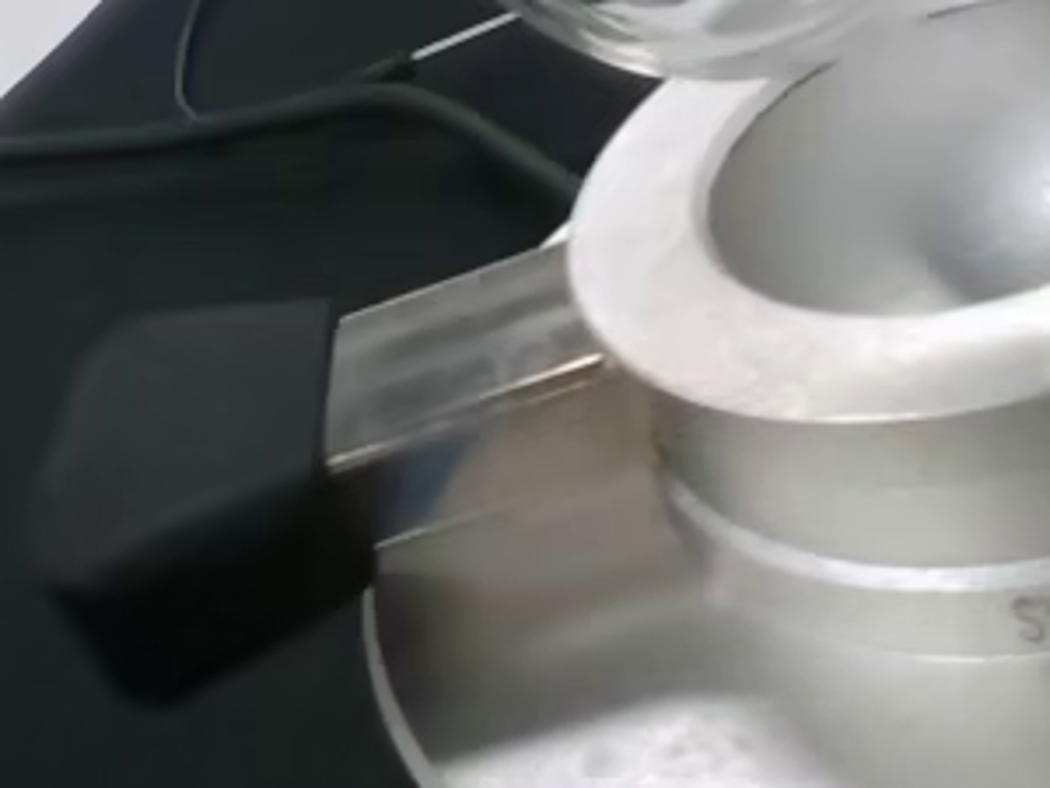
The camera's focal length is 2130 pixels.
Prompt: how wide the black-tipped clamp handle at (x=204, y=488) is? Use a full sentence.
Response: The black-tipped clamp handle at (x=204, y=488) measures 0.028 m across.

